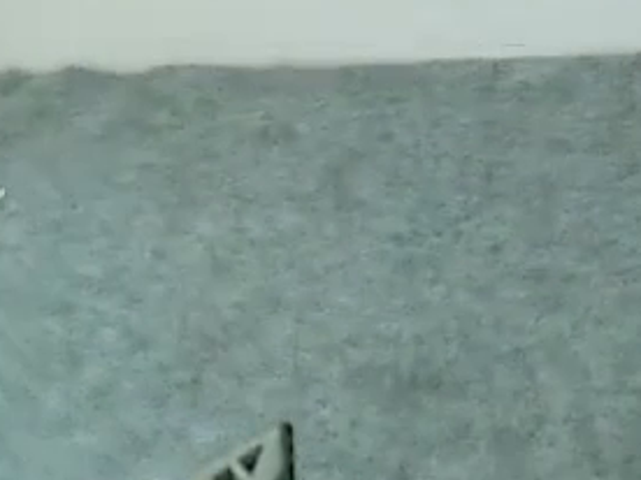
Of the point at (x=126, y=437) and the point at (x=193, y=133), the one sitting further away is the point at (x=193, y=133).
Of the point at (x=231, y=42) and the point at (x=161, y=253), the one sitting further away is the point at (x=231, y=42).
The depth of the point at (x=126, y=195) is 53.3 cm.
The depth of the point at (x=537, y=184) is 47.2 cm.
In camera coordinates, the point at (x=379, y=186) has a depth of 49.7 cm.
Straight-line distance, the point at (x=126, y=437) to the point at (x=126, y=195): 15.9 cm.
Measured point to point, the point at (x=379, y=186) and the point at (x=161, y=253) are 10.6 cm apart.
